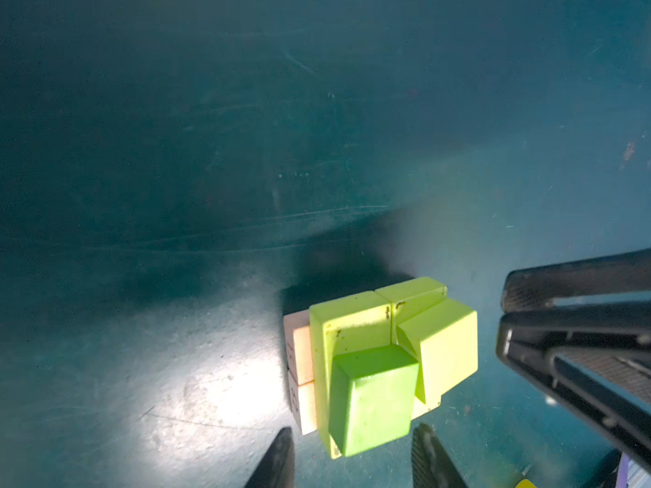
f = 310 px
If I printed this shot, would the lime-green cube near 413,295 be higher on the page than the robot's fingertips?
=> Yes.
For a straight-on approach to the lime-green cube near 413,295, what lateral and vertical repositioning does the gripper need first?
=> 2.7 cm right and 1.5 cm up, roughly.
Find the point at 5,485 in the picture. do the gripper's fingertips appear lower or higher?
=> The gripper's fingertips are higher in the picture.
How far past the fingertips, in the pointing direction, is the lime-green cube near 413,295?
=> About 4.9 cm, forward only.
